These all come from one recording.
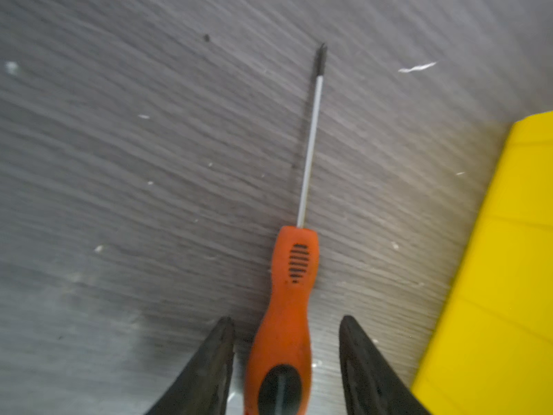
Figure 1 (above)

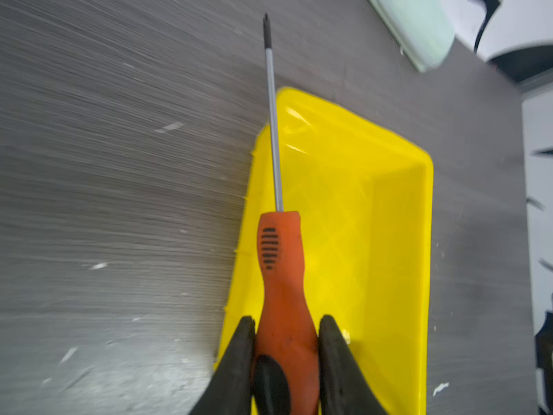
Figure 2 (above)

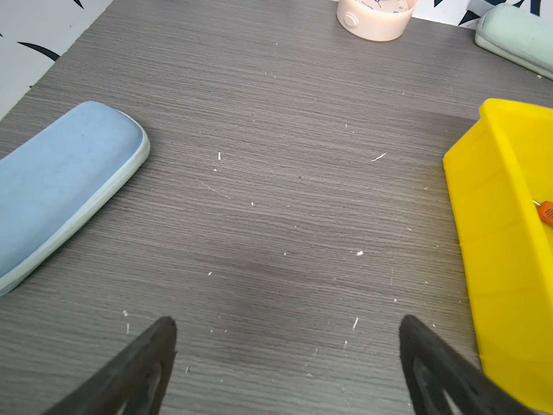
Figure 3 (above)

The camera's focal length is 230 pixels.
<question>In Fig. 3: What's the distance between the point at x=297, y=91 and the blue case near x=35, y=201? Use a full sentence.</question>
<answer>Measured point to point, the point at x=297, y=91 and the blue case near x=35, y=201 are 29.8 cm apart.</answer>
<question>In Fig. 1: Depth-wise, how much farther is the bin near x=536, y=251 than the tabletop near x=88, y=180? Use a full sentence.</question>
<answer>The bin near x=536, y=251 is more remote from the camera than the tabletop near x=88, y=180 by 3.0 cm.</answer>
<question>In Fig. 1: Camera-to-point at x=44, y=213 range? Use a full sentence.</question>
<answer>The range from the camera to the point at x=44, y=213 is 7.7 cm.</answer>
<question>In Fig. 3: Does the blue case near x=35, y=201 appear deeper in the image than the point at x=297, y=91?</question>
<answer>nope</answer>
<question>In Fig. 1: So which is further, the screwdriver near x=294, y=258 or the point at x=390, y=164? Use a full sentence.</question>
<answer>Of the two, the screwdriver near x=294, y=258 and the point at x=390, y=164, the farther is the point at x=390, y=164.</answer>
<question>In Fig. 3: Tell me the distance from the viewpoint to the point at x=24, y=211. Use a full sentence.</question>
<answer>In camera coordinates, the point at x=24, y=211 has a depth of 18.6 cm.</answer>
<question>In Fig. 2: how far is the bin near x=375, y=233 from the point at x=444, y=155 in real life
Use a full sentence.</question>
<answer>Taking depth into account, the point at x=444, y=155 and the bin near x=375, y=233 are 23.6 cm apart.</answer>
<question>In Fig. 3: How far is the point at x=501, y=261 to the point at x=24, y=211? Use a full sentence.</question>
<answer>The actual distance between the point at x=501, y=261 and the point at x=24, y=211 is close to 38.0 cm.</answer>
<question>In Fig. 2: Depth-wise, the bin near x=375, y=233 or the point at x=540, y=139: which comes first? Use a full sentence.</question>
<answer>Of the point at x=540, y=139 and the bin near x=375, y=233, the one nearer the lens is the bin near x=375, y=233.</answer>
